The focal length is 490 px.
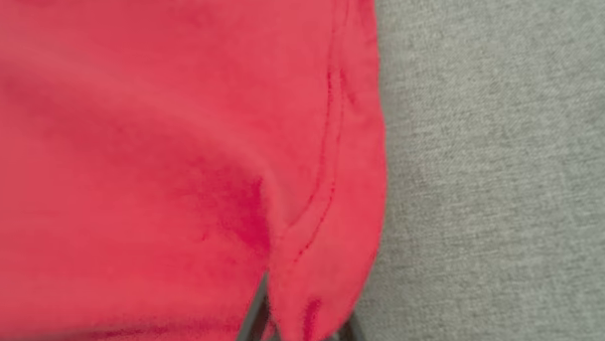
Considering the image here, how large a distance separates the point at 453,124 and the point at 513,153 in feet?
0.066

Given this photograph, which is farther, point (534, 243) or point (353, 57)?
point (353, 57)

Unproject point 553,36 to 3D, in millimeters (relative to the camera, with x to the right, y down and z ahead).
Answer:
(82, -43, 169)

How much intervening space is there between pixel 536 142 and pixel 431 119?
3.1cm

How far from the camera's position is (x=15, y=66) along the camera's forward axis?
213 mm

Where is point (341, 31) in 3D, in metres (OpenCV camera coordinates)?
(0.014, -0.049, 0.185)

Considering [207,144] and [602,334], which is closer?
[602,334]

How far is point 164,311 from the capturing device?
0.437 ft

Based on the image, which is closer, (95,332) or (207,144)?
(95,332)

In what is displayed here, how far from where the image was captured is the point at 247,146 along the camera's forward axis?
0.159m

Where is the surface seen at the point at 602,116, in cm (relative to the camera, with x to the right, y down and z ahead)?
(8.5, -1.5, 14.5)

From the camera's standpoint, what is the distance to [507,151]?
0.145 m

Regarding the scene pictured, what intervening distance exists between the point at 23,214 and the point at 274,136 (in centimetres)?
9.6

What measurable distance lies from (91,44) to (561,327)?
0.206 meters

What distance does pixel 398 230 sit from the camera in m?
0.139

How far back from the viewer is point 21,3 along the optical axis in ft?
0.829

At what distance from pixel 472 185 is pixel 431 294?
3.5 cm

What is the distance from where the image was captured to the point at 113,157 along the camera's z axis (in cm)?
17.6

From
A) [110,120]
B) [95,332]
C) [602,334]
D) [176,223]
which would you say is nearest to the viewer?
[602,334]

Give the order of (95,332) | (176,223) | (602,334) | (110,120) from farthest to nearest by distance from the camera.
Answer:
(110,120)
(176,223)
(95,332)
(602,334)

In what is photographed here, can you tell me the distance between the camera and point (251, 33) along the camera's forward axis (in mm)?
194

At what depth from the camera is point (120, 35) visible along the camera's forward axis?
21.6cm

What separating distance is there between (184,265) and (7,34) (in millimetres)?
165
